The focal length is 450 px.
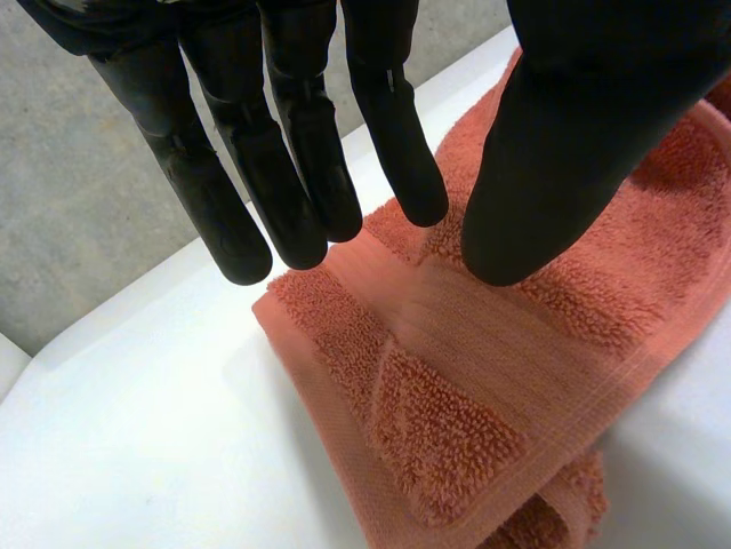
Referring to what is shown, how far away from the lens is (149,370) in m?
0.300

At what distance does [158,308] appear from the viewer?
1.341ft

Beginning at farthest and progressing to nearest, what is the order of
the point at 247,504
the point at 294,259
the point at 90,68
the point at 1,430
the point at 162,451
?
the point at 90,68 → the point at 1,430 → the point at 162,451 → the point at 247,504 → the point at 294,259

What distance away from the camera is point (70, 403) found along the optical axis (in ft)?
1.099

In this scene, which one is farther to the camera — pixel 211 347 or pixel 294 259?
pixel 211 347

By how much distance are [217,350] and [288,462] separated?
0.407ft

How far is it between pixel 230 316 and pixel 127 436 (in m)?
0.092

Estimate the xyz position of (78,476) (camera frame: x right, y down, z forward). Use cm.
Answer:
(-15.5, 10.6, 23.8)

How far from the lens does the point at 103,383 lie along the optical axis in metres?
0.328

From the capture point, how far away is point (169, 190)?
562 millimetres

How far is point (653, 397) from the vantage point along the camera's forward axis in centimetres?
11.4

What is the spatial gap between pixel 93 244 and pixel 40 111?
0.156 m

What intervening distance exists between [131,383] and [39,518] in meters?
0.088

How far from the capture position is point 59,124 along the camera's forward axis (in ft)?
1.643

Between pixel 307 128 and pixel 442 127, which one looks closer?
pixel 307 128

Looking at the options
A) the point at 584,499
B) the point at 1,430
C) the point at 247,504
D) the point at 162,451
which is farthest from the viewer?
the point at 1,430

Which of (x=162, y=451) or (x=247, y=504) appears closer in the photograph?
(x=247, y=504)

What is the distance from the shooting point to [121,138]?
0.526 m

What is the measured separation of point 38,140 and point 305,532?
556 mm

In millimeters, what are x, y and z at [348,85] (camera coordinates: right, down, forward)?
(-23, -257, 595)

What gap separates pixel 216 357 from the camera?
25.9 centimetres

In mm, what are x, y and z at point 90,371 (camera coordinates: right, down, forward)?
(-229, 77, 369)

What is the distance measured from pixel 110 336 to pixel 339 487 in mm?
362
